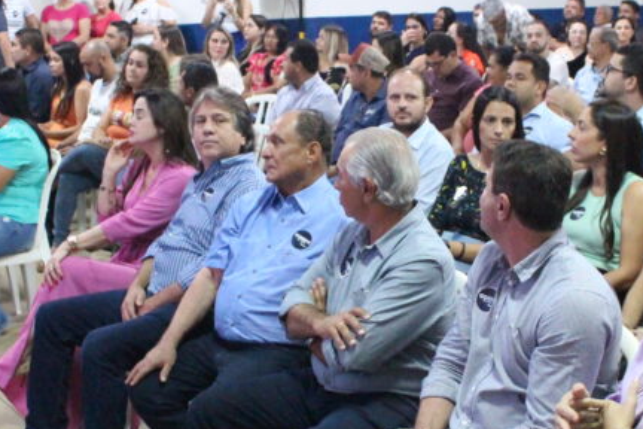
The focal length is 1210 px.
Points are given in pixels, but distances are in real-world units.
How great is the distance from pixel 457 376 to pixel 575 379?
0.35 meters

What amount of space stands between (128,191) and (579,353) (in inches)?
87.5

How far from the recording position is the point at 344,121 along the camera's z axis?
20.4 feet

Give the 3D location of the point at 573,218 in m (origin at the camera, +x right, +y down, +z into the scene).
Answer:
(0.74, 0.01, 3.52)

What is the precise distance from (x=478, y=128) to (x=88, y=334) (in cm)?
145

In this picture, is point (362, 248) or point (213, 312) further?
point (213, 312)

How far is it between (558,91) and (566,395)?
12.0ft

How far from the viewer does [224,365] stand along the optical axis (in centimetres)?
314

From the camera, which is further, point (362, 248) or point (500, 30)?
point (500, 30)

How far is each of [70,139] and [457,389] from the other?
429 centimetres

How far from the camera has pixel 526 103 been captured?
485 centimetres

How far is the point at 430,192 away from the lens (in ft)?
14.3

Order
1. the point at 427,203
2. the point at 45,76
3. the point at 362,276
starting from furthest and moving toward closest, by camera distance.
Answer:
the point at 45,76 > the point at 427,203 > the point at 362,276

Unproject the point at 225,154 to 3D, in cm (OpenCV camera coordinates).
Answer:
(-28, -18, 359)

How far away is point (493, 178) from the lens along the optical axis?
2339 mm

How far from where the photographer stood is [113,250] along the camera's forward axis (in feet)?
19.2

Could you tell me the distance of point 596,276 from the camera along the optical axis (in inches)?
89.5

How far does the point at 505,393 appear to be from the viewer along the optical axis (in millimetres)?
2300

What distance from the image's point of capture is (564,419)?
2.04 meters

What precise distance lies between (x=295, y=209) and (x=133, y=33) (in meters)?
5.31

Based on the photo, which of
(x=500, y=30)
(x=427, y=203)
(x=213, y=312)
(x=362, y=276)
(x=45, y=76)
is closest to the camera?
(x=362, y=276)

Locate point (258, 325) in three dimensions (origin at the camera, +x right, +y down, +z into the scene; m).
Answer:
(-0.16, 0.29, 3.16)

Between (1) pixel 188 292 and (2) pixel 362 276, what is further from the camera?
(1) pixel 188 292
